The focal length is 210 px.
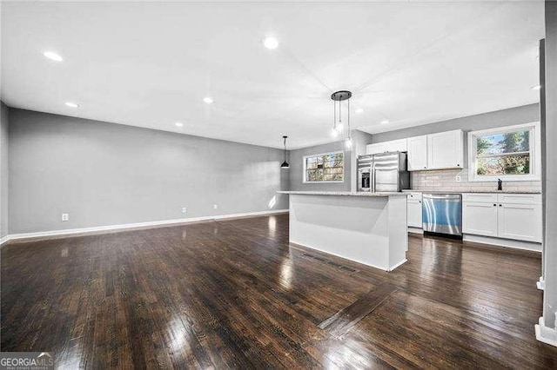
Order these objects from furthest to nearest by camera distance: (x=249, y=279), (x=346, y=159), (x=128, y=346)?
(x=346, y=159), (x=249, y=279), (x=128, y=346)

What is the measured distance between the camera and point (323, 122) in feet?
16.9

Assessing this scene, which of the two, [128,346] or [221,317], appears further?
[221,317]

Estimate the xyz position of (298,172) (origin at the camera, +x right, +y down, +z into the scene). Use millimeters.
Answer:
(820, -529, 8641)

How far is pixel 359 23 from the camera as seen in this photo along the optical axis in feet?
6.45

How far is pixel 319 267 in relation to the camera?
2.74 metres

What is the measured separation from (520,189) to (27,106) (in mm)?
9593

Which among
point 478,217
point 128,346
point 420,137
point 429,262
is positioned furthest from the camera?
point 420,137

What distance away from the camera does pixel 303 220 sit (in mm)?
3760

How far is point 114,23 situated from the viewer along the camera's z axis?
6.49ft

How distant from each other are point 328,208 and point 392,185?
2.69 metres

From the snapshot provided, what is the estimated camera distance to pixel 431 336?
1.48 meters

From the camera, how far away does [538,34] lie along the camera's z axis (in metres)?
2.09

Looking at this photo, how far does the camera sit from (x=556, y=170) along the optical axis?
145 cm

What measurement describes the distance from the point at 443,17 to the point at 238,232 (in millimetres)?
4697

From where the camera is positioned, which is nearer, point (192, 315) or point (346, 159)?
point (192, 315)

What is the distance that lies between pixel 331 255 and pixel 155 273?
244cm

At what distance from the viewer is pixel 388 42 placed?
2.21 meters

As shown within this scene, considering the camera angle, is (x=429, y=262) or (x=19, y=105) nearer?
(x=429, y=262)

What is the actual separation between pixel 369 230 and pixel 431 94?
8.54ft

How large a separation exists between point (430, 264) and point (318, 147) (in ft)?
18.6

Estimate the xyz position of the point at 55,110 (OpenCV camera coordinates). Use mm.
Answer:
(-4596, -1532, 4246)

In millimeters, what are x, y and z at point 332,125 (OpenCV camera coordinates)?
(1398, -1557, 5387)
